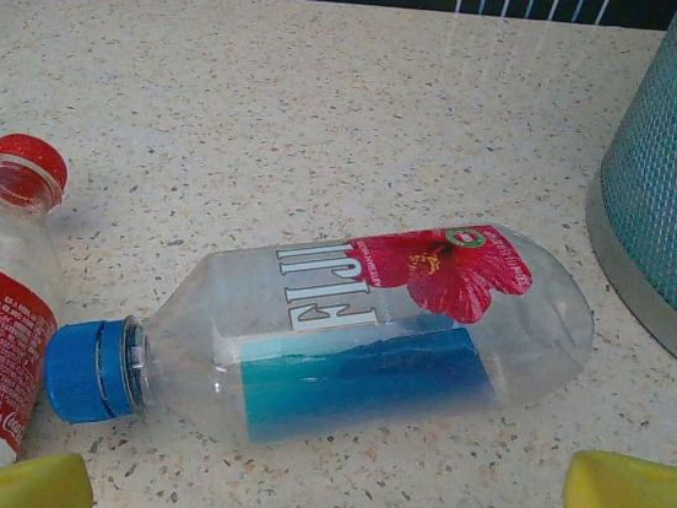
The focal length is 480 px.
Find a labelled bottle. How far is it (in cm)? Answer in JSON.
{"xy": [282, 342], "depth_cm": 13.4}
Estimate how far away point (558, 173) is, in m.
0.262
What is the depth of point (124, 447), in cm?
16.3
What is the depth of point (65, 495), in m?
0.086
